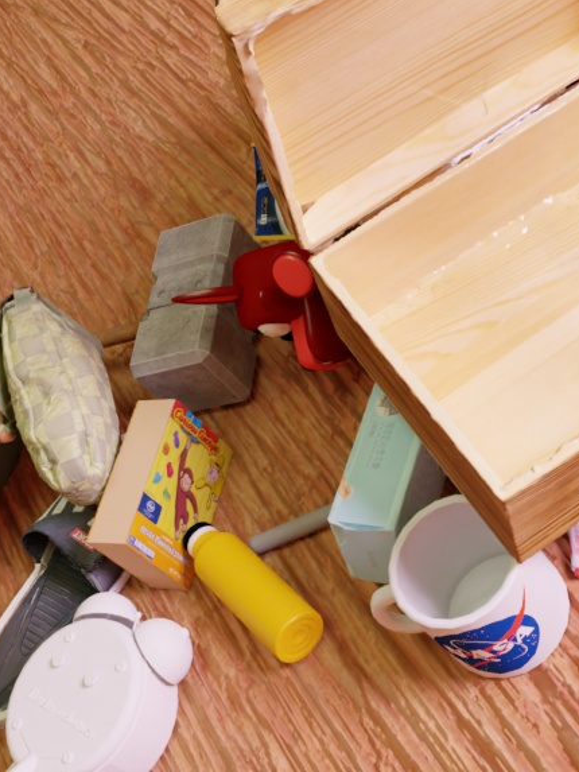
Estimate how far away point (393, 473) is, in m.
0.871
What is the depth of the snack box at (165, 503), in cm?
100.3
